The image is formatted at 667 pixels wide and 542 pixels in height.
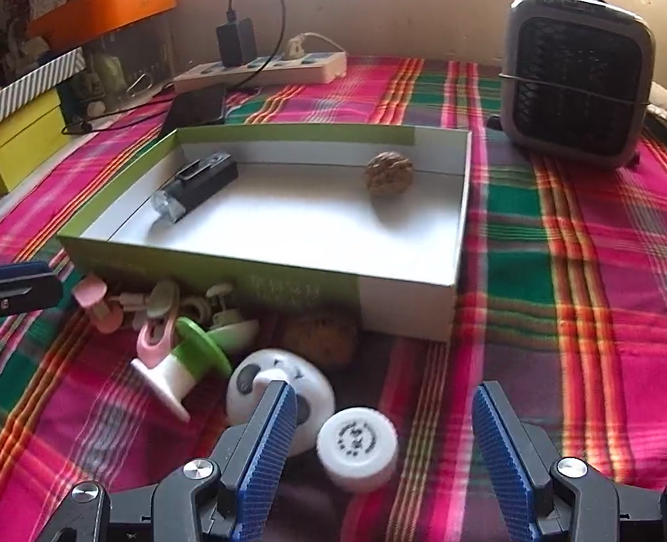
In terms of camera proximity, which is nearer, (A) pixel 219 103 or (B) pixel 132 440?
(B) pixel 132 440

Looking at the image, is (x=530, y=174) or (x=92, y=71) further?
(x=92, y=71)

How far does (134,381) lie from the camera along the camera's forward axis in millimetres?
174

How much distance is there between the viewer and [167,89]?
59.3 centimetres

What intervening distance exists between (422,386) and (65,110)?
0.723m

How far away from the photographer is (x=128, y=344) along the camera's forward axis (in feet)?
0.628

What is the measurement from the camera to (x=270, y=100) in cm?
42.0

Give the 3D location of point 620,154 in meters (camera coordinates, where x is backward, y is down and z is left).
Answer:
(-0.238, -0.092, -0.213)

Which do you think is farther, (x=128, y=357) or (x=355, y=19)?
(x=355, y=19)

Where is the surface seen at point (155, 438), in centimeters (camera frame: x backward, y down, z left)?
(-15.1, 7.0, 7.8)

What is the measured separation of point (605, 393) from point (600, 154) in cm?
19.9

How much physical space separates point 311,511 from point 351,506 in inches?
0.56

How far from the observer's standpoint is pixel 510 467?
0.249 ft

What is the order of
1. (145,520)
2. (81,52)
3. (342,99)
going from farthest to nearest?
1. (81,52)
2. (342,99)
3. (145,520)

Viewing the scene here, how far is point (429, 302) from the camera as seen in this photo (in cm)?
15.5

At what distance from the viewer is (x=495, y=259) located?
0.203 metres

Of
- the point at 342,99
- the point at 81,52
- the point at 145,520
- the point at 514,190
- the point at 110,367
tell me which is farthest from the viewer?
the point at 81,52

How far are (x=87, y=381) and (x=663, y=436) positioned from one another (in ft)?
0.887

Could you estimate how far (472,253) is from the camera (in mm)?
208

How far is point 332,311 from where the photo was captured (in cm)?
16.6

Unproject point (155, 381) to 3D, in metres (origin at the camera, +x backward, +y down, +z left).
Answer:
(-0.144, 0.042, 0.071)

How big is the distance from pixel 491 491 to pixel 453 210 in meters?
0.166

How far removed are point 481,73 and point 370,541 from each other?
0.532 meters
